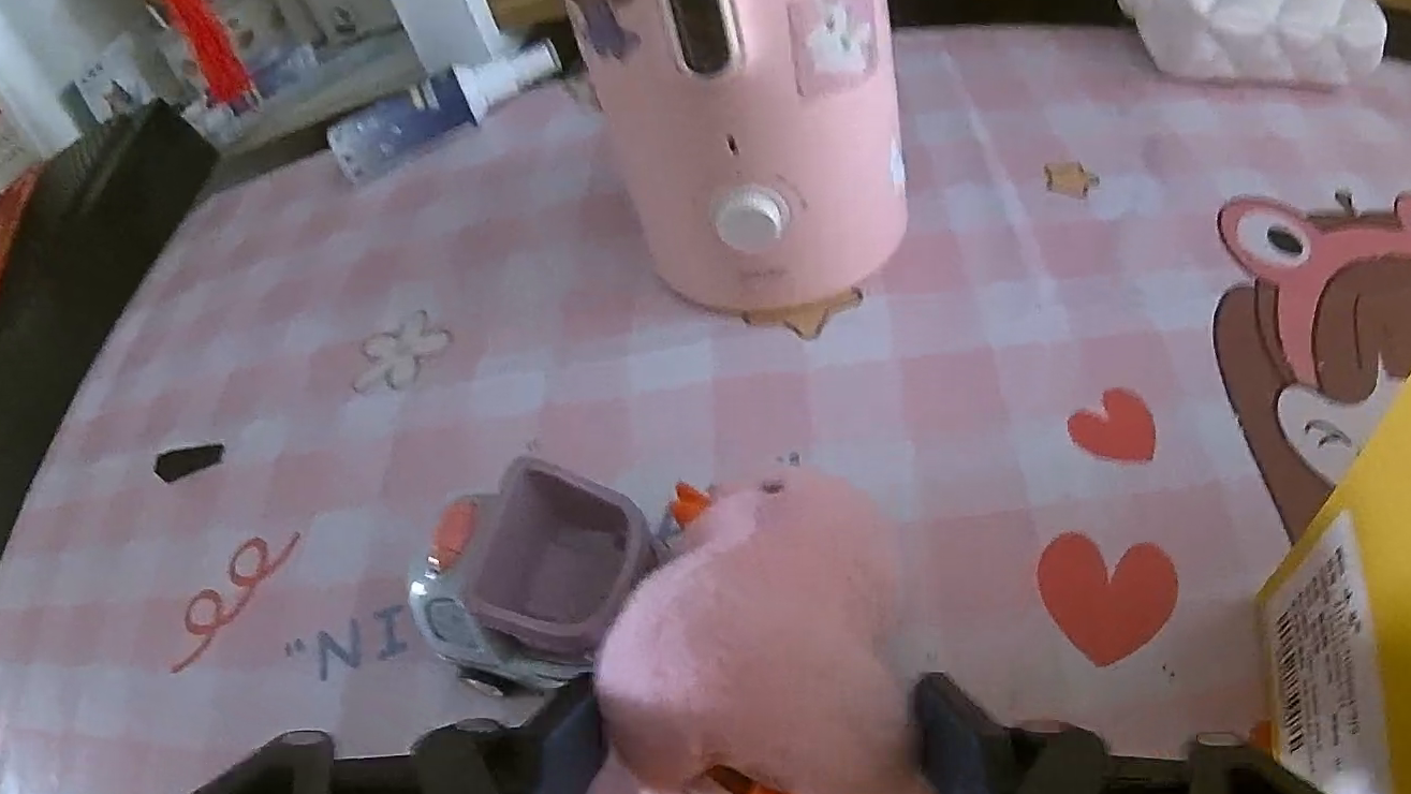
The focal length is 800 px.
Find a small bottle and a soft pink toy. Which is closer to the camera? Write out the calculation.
Small bottle: pixel (382, 137), depth ≈ 32.2 cm
Soft pink toy: pixel (745, 660), depth ≈ 11.5 cm
Comparison: 11.5 < 32.2
Closer: soft pink toy
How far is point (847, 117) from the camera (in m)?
0.18
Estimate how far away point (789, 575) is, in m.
0.12
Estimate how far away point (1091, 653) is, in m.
0.17
